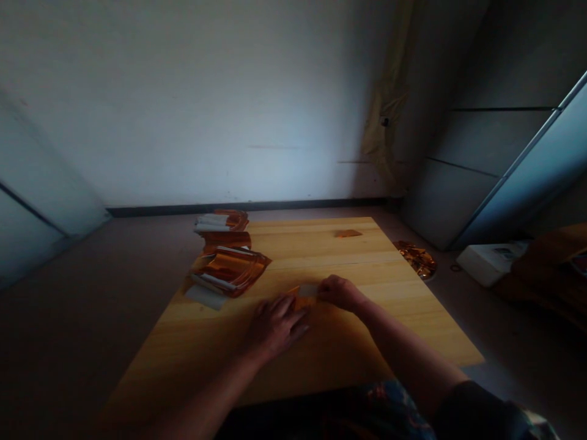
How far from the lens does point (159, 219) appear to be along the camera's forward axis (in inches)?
73.43

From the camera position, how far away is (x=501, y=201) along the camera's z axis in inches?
34.81

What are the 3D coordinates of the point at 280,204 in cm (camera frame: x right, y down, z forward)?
(-11.5, -19.3, 187.8)

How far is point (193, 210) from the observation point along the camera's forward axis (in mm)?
1904

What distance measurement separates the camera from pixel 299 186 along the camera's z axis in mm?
1707

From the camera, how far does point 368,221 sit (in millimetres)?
735

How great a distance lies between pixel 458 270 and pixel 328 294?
1.23 m

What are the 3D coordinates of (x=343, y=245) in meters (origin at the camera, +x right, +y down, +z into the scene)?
(0.163, 0.111, 0.610)

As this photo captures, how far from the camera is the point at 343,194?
1.89m

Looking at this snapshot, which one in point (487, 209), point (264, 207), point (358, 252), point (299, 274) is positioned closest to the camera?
point (299, 274)

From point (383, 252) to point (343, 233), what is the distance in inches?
6.31

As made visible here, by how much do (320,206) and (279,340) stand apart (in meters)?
1.71

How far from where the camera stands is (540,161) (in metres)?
0.71

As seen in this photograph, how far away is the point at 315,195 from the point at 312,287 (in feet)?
4.65

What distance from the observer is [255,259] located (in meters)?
0.55

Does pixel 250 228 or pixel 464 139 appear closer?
pixel 250 228

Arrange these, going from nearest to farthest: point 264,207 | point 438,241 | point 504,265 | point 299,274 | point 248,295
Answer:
1. point 248,295
2. point 299,274
3. point 504,265
4. point 438,241
5. point 264,207

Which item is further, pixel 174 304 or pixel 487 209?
pixel 487 209

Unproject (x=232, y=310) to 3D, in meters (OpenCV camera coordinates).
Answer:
(-0.124, 0.253, 0.439)

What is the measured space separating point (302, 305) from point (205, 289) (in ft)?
0.76

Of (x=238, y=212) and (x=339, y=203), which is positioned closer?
(x=238, y=212)

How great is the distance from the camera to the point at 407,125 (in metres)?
1.36

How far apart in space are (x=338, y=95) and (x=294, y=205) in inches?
46.42
